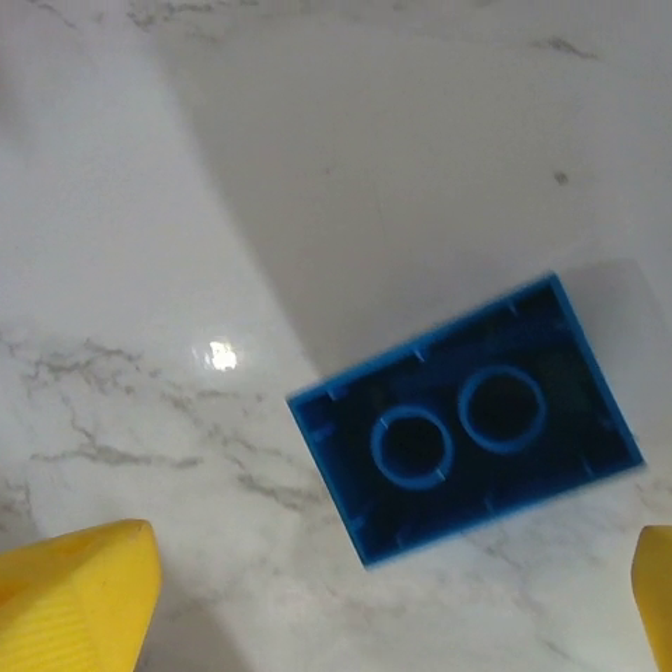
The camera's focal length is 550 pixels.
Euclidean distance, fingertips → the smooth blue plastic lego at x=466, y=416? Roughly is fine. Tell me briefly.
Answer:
Approximately 3 centimetres.
